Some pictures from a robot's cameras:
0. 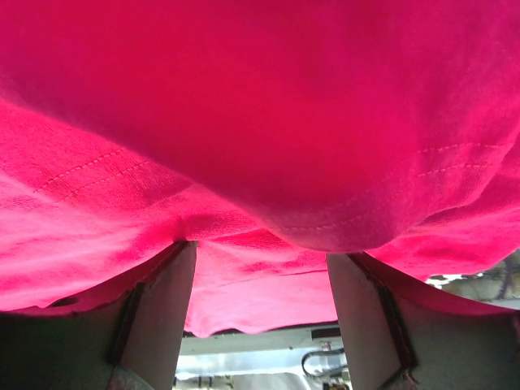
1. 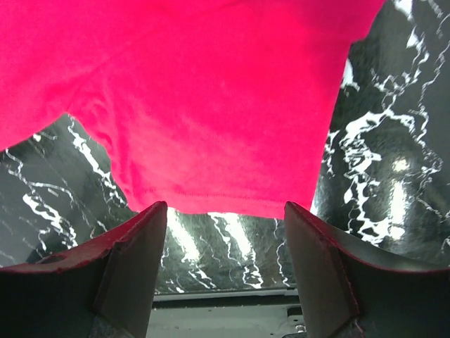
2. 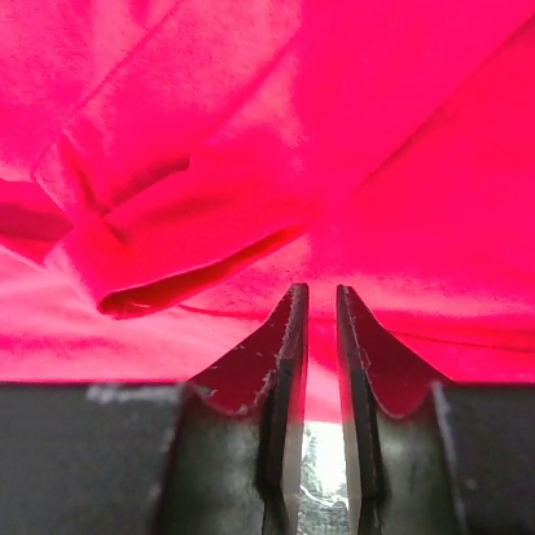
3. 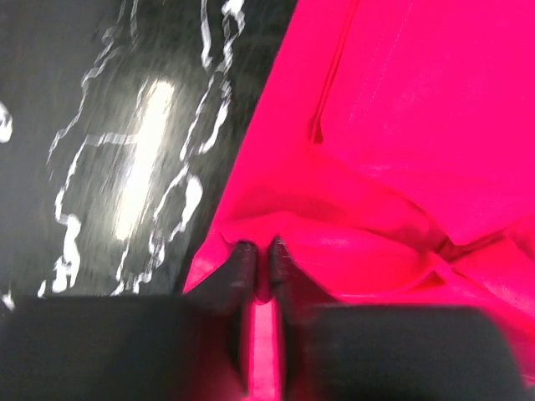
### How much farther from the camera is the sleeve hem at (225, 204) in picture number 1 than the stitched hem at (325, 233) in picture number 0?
0.150m.

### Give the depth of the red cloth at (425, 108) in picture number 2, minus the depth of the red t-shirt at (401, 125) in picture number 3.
-0.021m.

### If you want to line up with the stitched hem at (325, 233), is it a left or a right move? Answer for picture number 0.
Right.

